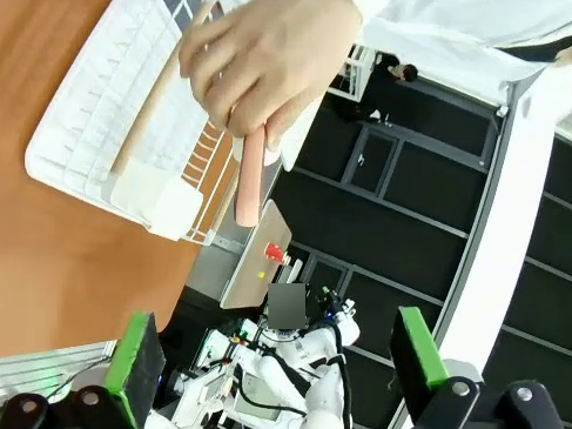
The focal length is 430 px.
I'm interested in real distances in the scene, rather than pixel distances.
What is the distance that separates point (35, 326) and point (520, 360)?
18.081ft

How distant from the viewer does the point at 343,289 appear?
4984 millimetres

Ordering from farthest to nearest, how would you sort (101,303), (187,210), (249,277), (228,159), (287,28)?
1. (249,277)
2. (228,159)
3. (101,303)
4. (187,210)
5. (287,28)

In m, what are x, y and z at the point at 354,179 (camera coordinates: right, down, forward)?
(0.842, -0.432, 5.202)

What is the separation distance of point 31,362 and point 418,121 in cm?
524.9

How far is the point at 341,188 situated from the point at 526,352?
10.495 ft

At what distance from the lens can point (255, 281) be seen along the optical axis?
248.8 centimetres

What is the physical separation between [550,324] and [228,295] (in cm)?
462.3

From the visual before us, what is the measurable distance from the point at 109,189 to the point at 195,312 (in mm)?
1742

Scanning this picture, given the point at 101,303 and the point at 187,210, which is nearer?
the point at 187,210

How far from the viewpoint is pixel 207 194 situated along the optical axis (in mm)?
1092

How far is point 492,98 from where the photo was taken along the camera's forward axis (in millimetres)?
5188

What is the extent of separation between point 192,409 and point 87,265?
1.770 metres

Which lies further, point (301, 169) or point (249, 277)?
point (301, 169)

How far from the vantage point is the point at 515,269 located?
468.2cm

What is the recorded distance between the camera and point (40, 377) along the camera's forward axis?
0.770 m

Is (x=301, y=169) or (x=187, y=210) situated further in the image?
(x=301, y=169)

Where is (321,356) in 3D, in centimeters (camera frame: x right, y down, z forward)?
(11.4, 45.2, 130.3)

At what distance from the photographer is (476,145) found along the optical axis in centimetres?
510.9

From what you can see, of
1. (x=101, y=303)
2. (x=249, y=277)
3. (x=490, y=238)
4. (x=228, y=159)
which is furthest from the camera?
(x=490, y=238)

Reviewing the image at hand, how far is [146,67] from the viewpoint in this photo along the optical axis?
616mm

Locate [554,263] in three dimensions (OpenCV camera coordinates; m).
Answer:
(3.499, 0.658, 4.761)

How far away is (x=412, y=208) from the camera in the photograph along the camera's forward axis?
16.582 ft
